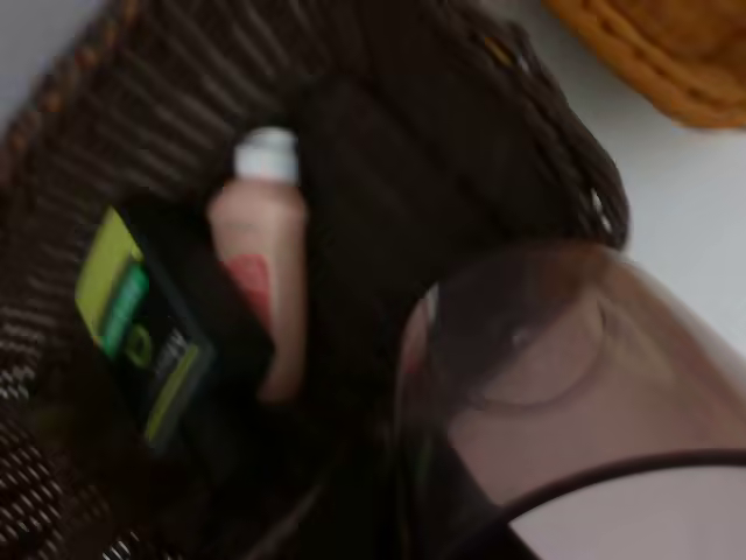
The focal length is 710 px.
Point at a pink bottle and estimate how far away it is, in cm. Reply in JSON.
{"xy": [262, 250], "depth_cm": 30.0}
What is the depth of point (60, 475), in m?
0.344
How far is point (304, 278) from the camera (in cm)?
31.4
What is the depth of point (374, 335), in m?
0.325
